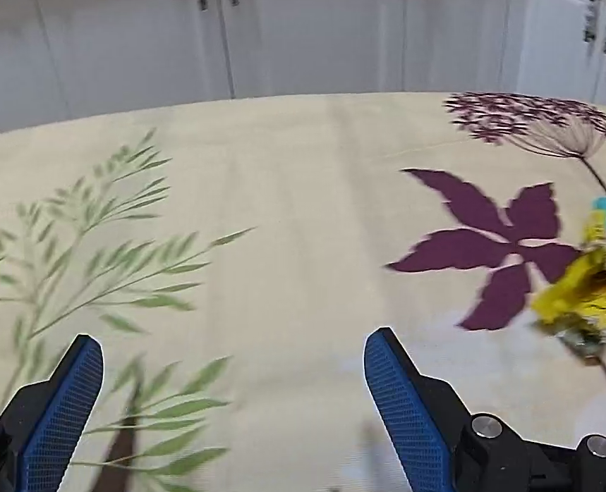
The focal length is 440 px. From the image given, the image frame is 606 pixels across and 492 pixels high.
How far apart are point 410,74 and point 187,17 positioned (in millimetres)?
570

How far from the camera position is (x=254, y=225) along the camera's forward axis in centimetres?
22.1

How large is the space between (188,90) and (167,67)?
8.0cm

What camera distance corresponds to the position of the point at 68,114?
0.97 metres

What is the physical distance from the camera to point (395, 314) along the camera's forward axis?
17.8cm

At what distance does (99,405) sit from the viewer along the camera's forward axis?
14.5 cm

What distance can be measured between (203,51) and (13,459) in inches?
39.76

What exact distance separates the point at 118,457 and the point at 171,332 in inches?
2.30

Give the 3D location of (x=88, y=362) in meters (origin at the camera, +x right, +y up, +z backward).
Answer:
(-0.054, -0.031, -0.098)

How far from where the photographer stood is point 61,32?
82.2 centimetres

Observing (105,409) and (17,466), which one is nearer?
(17,466)

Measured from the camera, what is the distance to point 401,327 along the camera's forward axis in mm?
174

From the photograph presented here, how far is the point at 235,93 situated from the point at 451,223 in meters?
0.91

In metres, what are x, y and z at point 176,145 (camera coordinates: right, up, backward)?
(-0.087, 0.070, -0.285)

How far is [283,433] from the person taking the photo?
0.14m

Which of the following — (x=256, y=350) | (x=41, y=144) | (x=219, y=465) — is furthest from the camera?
(x=41, y=144)

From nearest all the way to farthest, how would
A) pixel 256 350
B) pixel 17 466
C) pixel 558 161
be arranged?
1. pixel 17 466
2. pixel 256 350
3. pixel 558 161

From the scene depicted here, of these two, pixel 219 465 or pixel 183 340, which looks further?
pixel 183 340

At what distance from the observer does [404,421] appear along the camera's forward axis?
0.09 meters

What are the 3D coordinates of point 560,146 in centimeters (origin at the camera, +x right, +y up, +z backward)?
(19.3, 6.9, -27.3)

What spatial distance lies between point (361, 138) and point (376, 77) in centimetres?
83.6

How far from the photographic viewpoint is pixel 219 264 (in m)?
0.20

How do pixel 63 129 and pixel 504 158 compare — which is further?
pixel 63 129
